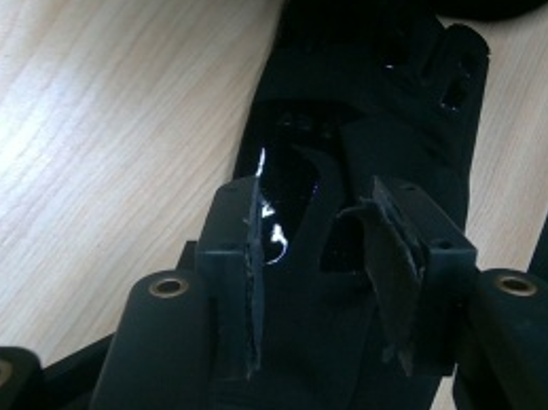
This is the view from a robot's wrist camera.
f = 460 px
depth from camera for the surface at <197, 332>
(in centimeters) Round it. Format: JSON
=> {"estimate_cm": 7}
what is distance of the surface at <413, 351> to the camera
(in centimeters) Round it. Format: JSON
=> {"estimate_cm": 8}
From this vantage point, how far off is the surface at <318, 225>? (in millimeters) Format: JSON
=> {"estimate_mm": 163}
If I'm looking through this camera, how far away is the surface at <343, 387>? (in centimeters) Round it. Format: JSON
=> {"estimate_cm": 15}
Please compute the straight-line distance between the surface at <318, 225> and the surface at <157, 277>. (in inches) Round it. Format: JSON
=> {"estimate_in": 4}
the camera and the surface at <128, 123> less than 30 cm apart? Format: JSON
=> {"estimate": true}
